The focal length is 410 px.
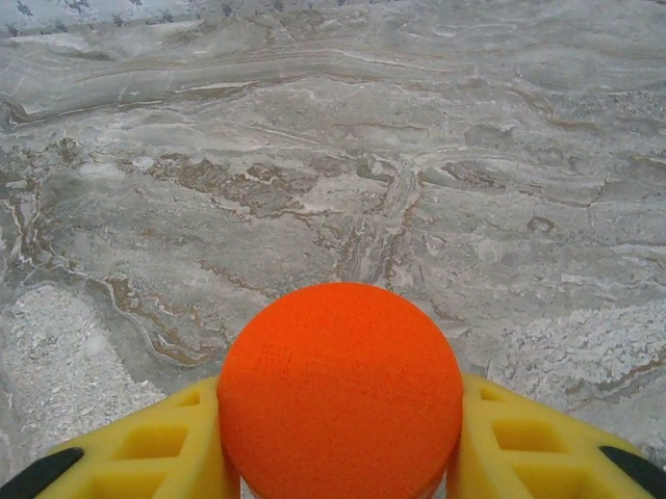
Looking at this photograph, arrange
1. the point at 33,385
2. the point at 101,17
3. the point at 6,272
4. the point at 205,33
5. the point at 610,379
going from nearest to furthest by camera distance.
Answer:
the point at 610,379 → the point at 33,385 → the point at 6,272 → the point at 205,33 → the point at 101,17

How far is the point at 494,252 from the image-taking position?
22.7 centimetres

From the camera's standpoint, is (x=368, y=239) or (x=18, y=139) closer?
(x=368, y=239)

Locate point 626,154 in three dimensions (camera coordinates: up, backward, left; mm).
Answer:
(61, -256, -186)

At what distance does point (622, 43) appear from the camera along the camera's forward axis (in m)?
0.32

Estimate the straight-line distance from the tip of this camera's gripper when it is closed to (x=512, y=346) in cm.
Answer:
13.6

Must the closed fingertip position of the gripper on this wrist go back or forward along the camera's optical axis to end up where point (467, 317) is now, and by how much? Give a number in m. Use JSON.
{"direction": "forward", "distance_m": 0.114}

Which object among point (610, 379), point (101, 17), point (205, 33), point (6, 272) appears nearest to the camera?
point (610, 379)

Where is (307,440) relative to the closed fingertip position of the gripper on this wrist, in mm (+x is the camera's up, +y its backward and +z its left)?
(0, 17, 6)

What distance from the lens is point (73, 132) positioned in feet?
1.04

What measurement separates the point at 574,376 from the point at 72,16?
21.10 inches

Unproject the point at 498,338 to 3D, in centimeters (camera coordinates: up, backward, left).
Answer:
(-4.4, -20.1, -8.2)

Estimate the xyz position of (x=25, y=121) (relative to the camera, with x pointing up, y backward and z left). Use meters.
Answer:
(0.107, -0.333, 0.256)

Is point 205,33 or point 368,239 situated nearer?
point 368,239

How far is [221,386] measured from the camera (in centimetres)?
8.4

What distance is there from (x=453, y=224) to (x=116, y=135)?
0.26 metres

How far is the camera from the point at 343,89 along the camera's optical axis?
0.32 m

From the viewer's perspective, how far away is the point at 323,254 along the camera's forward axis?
23.6cm

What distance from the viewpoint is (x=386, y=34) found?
0.35 meters

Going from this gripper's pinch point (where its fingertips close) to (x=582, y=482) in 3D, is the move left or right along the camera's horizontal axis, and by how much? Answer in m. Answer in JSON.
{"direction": "right", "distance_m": 0.033}

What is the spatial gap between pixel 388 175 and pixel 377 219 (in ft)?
0.12

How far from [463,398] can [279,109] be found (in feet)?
0.91

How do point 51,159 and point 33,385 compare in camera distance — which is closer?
point 33,385

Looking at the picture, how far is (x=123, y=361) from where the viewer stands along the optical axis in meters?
0.21

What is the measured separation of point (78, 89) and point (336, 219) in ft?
0.90

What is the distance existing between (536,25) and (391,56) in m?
0.13

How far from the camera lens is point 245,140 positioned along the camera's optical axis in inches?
11.60
